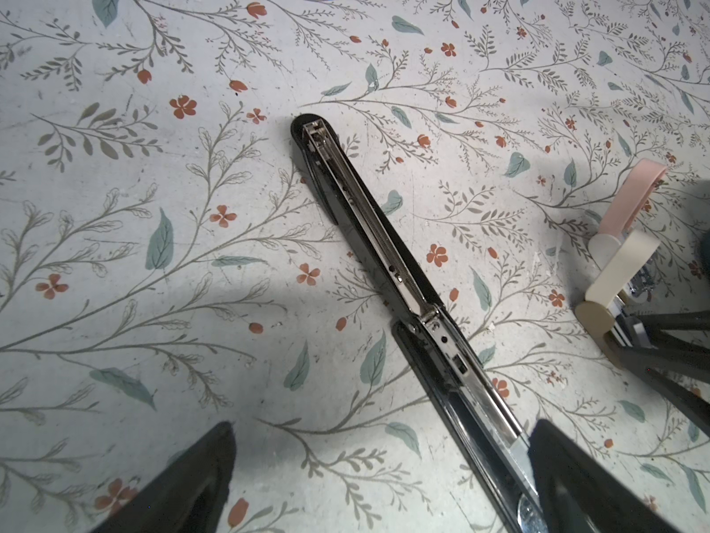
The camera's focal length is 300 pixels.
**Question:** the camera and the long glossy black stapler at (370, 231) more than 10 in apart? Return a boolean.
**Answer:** false

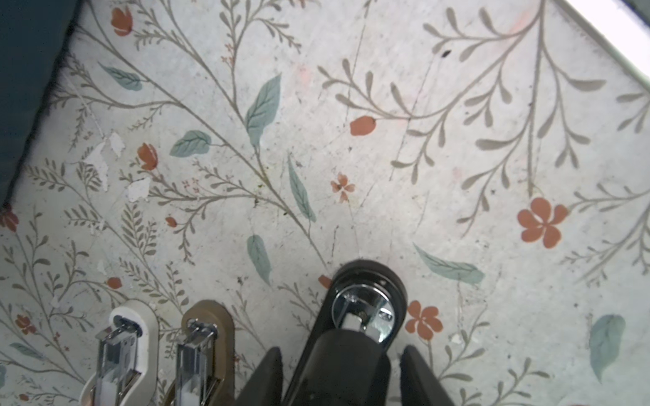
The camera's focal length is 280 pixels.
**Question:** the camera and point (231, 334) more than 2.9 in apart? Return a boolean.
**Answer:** true

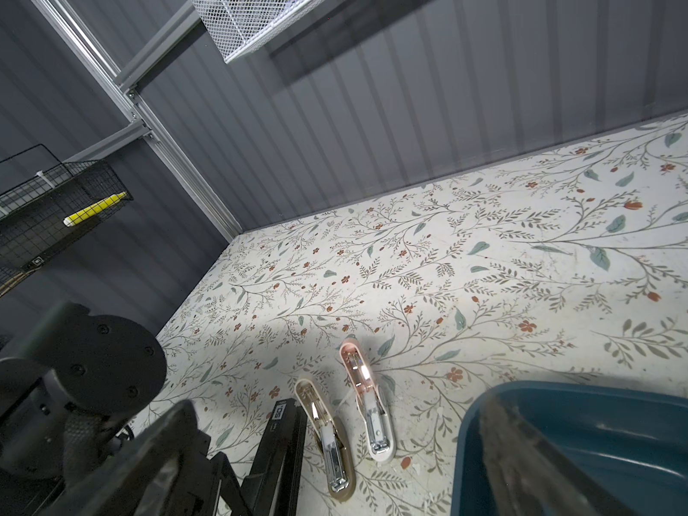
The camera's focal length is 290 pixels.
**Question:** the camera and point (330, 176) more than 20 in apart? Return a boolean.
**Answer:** true

